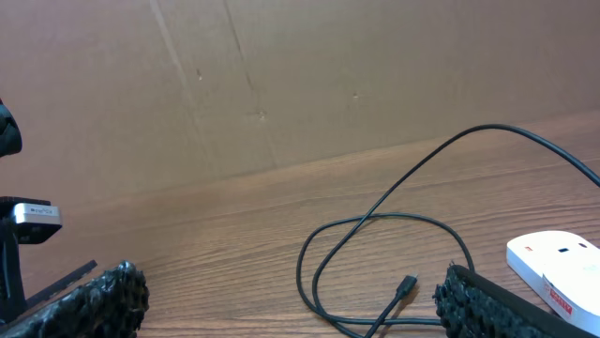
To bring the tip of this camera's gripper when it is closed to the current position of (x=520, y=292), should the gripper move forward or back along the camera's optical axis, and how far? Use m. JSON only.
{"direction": "forward", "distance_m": 0.172}

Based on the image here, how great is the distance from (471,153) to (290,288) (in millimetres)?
372

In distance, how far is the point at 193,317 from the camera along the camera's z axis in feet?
1.127

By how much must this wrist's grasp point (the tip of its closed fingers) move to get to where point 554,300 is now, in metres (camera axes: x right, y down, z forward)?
(0.195, 0.066, 0.134)

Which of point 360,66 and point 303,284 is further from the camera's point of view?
point 360,66

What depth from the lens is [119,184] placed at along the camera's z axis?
751mm

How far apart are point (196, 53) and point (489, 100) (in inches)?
22.20

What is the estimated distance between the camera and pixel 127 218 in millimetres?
641

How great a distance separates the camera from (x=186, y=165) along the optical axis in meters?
0.702

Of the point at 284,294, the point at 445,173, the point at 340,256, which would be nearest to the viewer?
the point at 284,294

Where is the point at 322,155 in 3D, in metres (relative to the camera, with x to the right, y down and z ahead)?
(0.054, -0.026, 0.643)

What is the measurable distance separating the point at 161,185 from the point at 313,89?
432mm

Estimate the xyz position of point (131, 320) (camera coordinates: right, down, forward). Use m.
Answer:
(-0.047, 0.044, 0.086)

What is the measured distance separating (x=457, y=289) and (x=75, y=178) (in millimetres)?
909

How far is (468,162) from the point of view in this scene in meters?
0.478

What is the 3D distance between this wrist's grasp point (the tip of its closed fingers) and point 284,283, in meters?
0.279

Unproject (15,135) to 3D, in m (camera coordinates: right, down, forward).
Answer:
(-0.283, -0.032, 0.302)

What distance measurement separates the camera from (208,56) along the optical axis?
0.596 m

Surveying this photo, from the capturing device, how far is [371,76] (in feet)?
1.863

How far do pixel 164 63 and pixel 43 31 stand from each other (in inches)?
10.36

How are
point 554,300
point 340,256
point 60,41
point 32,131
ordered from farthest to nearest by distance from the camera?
1. point 32,131
2. point 60,41
3. point 340,256
4. point 554,300

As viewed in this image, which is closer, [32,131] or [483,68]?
[483,68]

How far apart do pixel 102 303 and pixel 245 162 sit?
1.998 ft

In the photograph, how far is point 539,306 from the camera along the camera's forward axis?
0.251m

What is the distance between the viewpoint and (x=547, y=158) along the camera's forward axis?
431mm

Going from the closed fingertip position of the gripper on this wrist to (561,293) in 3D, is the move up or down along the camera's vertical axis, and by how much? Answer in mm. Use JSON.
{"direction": "down", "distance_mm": 56}

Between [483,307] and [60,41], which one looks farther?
[60,41]
